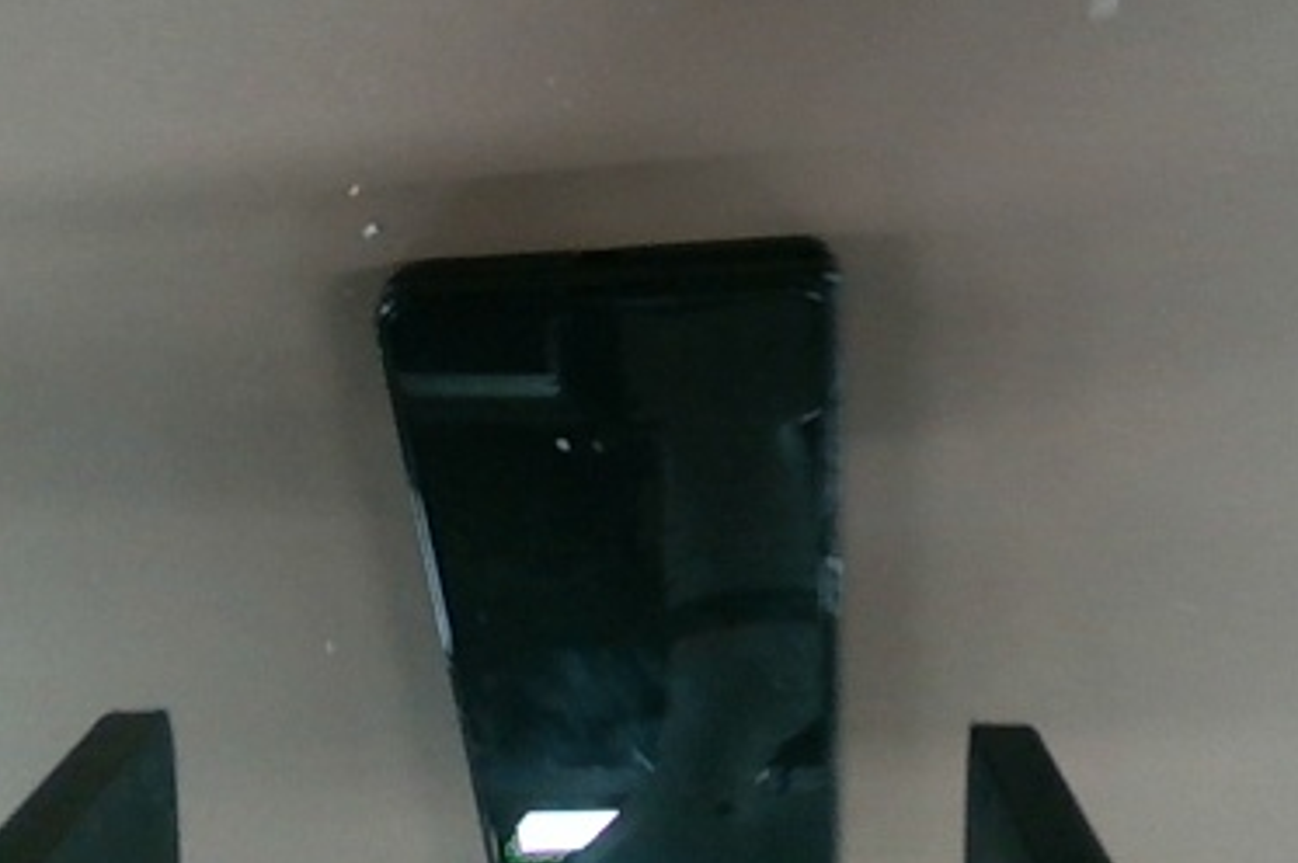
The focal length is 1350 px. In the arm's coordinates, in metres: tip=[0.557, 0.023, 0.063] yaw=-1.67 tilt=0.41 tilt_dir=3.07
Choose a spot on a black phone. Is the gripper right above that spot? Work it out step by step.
Black phone: pixel (614, 415)
Spot straight below the gripper: (597, 445)
Offset right in the picture ≈ 0.003 m
Offset up in the picture ≈ 0.005 m
Picture right, in the arm's axes = (cos(yaw), sin(yaw)) = (cos(-1.67), sin(-1.67)) = (-0.099, -0.995)
Picture up, in the arm's axes = (-sin(yaw), cos(yaw)) = (0.995, -0.099)
Move = offset right × picture right + offset up × picture up = 0.003 × (-0.099, -0.995) + 0.005 × (0.995, -0.099) = (0.005, -0.003) m
New position = tip + move = (0.557, 0.023) + (0.005, -0.003) = (0.562, 0.020) m
Length of the move = √(0.005² + (-0.003)²) = 0.006 m
Lined up (within 0.02 m)? 0.006 < 0.02, so yes
